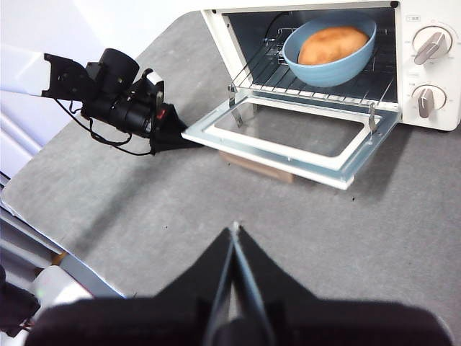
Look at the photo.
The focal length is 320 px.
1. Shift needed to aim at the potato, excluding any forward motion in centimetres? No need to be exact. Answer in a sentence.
You'd go 12 centimeters to the right and 7 centimeters up.
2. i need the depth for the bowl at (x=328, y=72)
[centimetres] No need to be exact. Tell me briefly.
40 centimeters from the camera.
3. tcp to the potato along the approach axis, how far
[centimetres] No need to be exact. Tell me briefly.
The potato: 32 centimeters.
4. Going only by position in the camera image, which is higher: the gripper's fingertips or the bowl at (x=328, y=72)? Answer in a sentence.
The bowl at (x=328, y=72) is higher in the camera image.
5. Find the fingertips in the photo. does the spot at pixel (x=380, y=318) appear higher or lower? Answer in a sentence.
The spot at pixel (x=380, y=318) is lower in the photo.
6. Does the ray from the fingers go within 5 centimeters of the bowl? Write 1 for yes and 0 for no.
0
